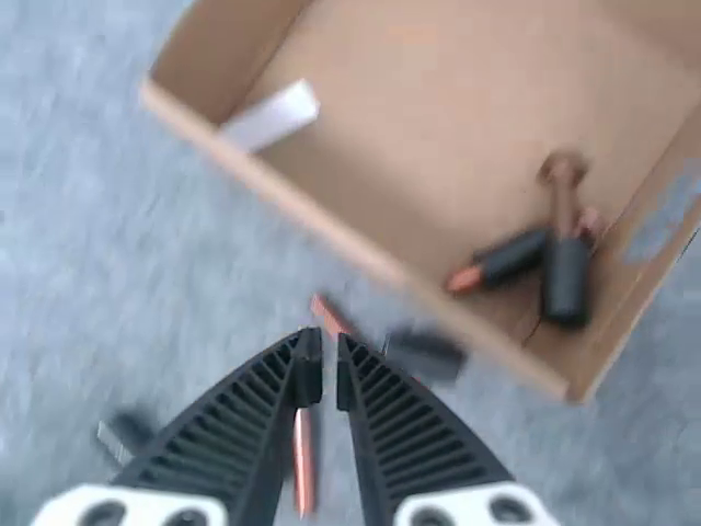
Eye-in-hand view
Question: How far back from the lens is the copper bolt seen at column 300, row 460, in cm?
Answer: 21.8 cm

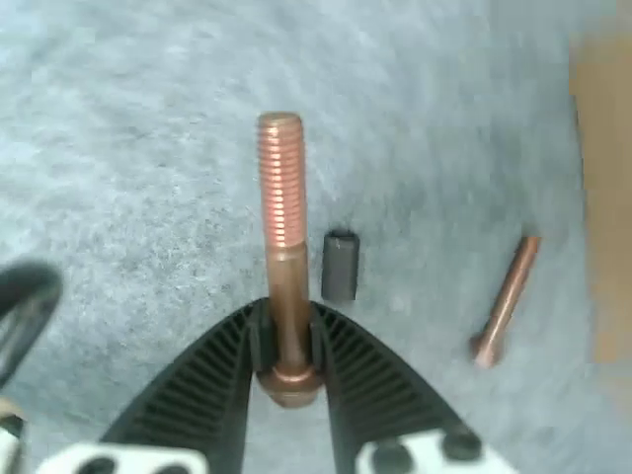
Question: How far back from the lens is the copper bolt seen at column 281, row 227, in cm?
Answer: 11.3 cm

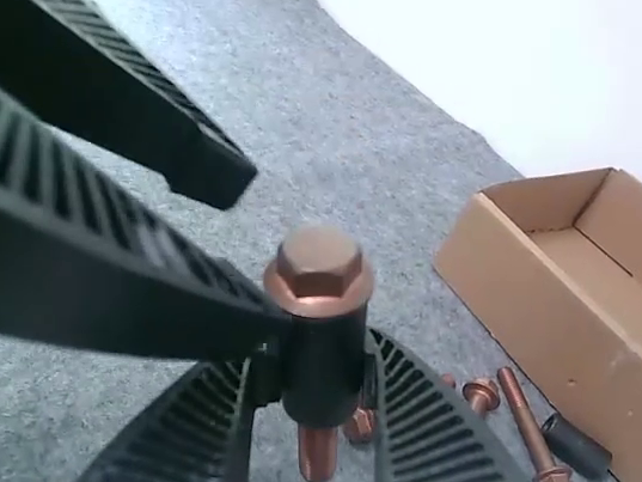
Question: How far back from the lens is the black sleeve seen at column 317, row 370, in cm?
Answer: 11.3 cm

